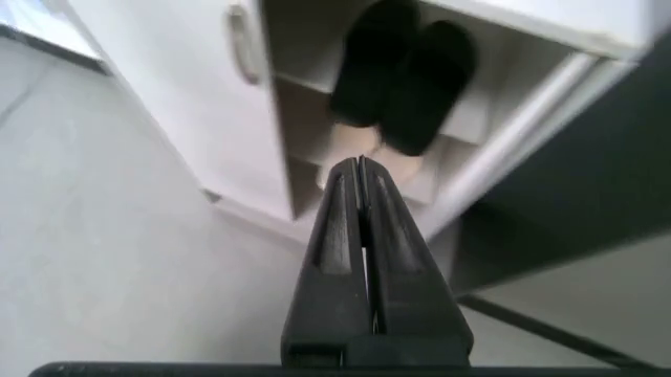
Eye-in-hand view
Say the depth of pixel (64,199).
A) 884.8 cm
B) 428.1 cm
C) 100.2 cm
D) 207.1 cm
C
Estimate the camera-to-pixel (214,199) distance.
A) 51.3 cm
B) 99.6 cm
B
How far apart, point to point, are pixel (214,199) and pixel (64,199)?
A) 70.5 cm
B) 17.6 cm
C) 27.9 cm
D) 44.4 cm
D
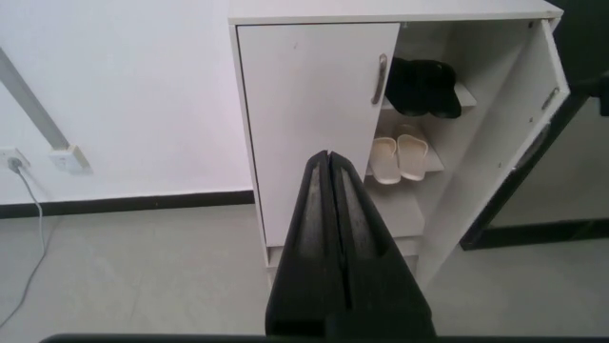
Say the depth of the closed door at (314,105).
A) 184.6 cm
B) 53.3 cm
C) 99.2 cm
B
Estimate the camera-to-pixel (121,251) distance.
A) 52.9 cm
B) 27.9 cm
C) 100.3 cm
C
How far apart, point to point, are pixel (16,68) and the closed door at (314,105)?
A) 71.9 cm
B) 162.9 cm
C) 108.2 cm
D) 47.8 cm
A
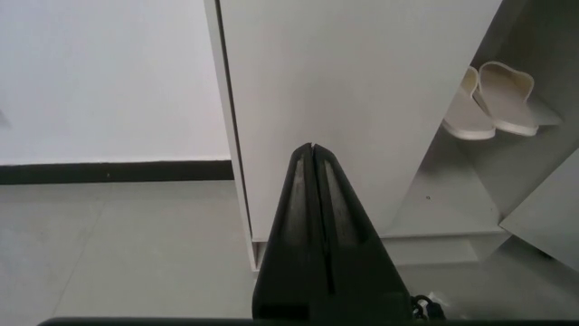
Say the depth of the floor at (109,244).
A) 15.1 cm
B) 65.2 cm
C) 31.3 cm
B
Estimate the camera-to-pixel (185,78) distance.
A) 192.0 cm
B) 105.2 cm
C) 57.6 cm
C
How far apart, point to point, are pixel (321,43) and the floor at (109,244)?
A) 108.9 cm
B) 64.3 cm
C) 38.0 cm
B
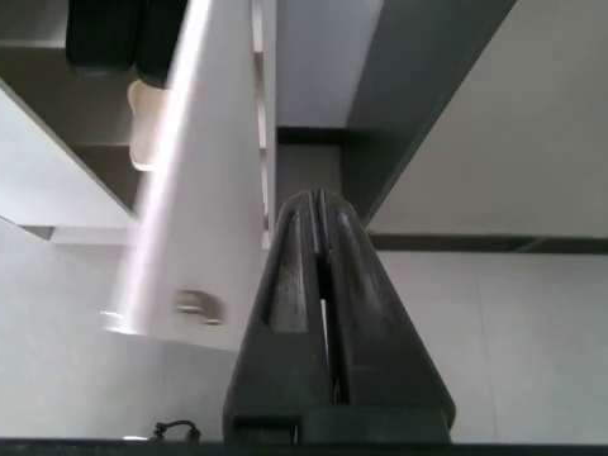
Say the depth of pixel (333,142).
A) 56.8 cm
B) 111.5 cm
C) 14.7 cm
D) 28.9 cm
B
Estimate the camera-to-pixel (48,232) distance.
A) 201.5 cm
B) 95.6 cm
B
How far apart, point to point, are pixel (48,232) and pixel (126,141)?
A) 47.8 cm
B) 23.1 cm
A
